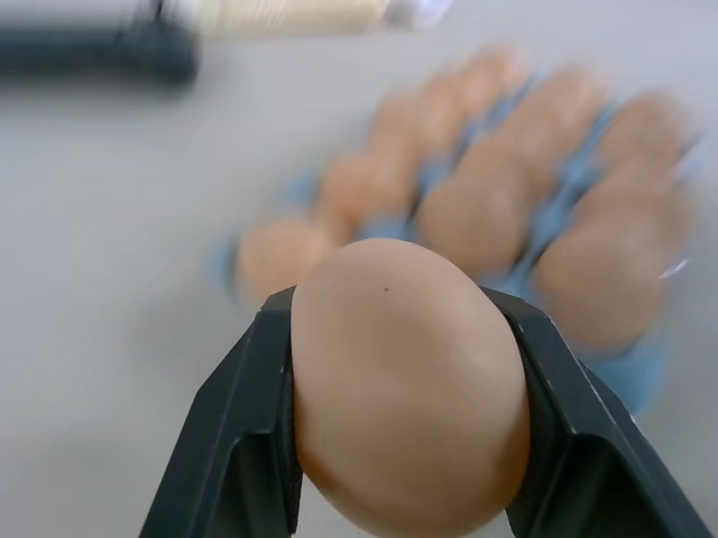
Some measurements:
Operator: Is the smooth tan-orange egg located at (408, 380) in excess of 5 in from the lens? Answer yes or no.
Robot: no
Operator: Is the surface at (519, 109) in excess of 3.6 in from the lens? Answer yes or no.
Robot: yes
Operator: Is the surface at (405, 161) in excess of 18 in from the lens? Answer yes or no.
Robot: no
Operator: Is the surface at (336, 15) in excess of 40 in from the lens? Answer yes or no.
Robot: no
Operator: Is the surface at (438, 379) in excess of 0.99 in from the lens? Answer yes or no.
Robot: yes
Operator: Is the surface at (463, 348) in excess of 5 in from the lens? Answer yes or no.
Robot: no
